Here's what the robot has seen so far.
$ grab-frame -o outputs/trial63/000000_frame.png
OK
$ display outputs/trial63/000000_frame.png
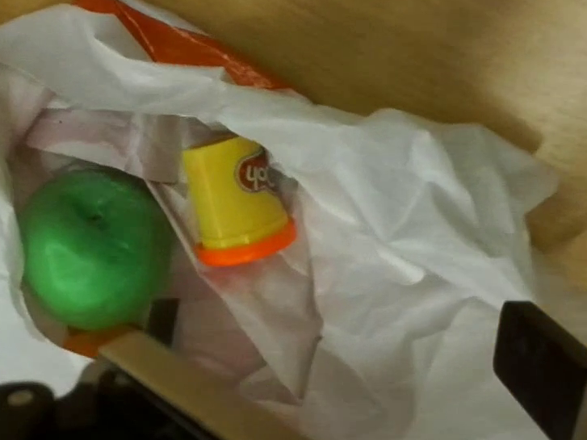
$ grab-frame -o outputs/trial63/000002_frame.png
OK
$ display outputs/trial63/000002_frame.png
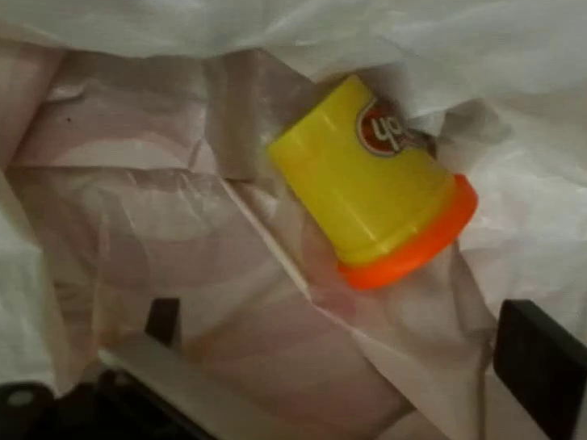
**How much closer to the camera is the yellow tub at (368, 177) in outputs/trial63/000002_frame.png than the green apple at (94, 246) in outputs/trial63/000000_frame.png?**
100 mm

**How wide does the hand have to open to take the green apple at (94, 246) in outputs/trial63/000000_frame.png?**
Around 73 mm

